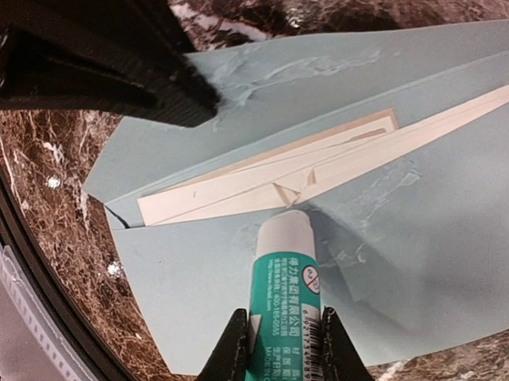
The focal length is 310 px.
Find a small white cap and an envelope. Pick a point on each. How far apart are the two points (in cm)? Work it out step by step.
Small white cap: at (286, 233), depth: about 10.3 cm
Envelope: at (446, 246), depth: about 10.5 cm
Difference across the image: about 6.2 cm
Depth difference = 10.5 - 10.3 = 0.2 cm
Total distance = sqrt(difference across the image^2 + depth difference^2) = sqrt(6.2^2 + 0.2^2) = 6.2 cm
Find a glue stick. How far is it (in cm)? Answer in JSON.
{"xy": [284, 313], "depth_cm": 8.0}
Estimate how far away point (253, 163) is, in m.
0.126
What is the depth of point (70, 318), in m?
0.185
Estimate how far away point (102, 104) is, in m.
0.077
